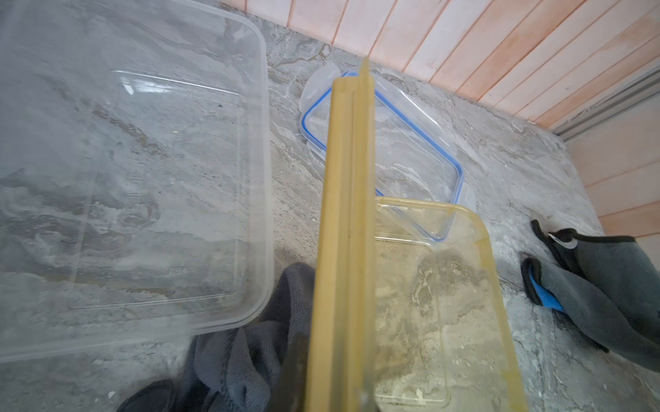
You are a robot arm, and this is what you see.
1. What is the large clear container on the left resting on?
It is resting on a grey, marble-patterned surface.
2. Work out how far point [288, 251] is from the camera's viewpoint. Answer in centimeters. Round it.
23 cm.
3. How far back from the lens is the amber lunch box located at [435, 302]? Answer in centimeters. Round it.
27 cm.
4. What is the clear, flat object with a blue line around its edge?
It looks like a clear container lid with a blue seal.
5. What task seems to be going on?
Someone or something seems to be handling plastic food containers and their lids, perhaps to match or close them.
